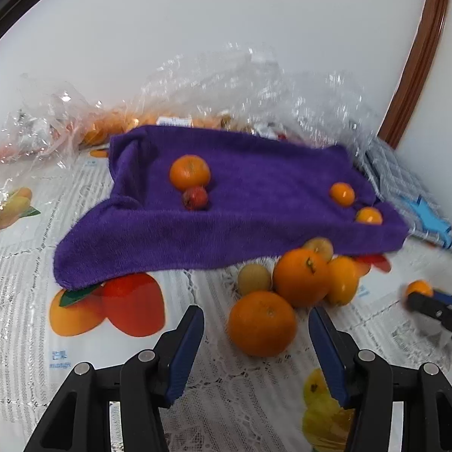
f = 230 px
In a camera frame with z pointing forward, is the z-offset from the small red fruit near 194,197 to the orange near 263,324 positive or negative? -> negative
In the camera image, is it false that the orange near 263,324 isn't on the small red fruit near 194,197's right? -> yes
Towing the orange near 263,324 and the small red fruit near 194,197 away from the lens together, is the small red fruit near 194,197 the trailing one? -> no
